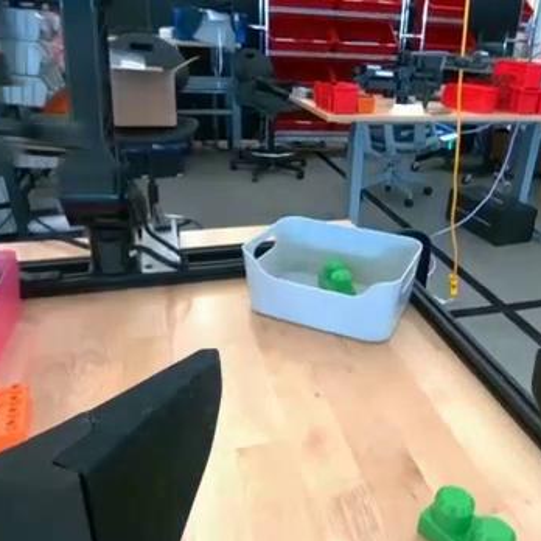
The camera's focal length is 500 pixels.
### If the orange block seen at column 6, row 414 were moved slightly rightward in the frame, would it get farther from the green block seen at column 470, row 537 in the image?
no

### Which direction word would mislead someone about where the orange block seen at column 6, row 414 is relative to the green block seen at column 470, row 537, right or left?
right

